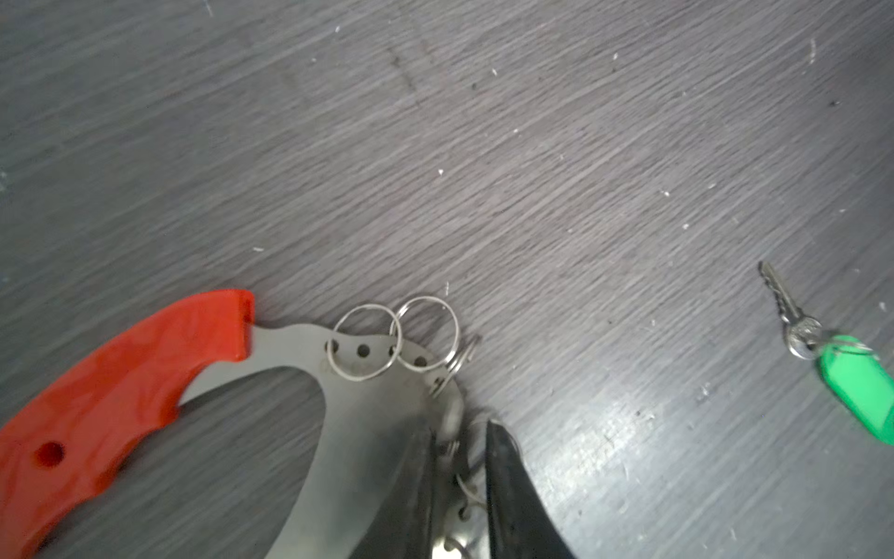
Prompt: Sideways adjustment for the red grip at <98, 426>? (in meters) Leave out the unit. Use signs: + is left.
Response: 0.099

